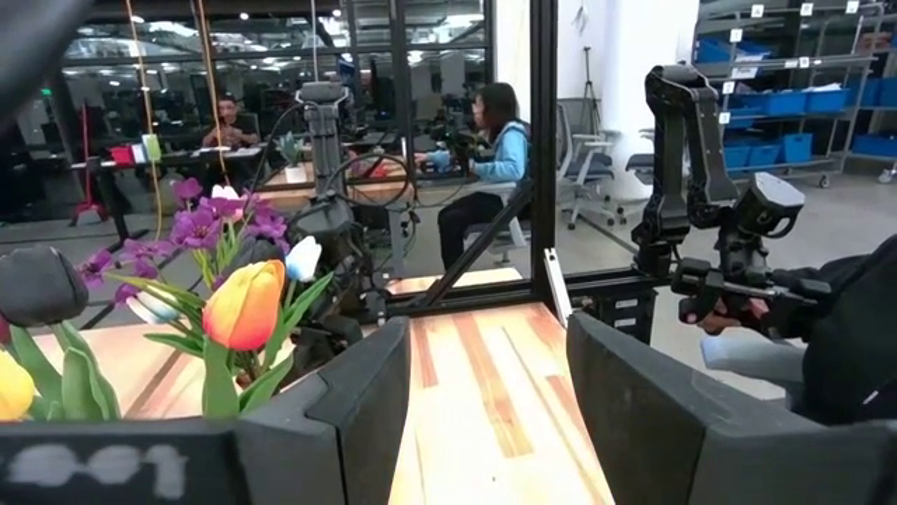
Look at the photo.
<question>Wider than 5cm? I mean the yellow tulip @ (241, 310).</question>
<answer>No</answer>
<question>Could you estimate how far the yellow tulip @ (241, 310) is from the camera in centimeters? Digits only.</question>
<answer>21.4</answer>
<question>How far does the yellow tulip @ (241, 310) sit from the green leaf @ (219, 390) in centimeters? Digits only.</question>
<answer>5.9</answer>
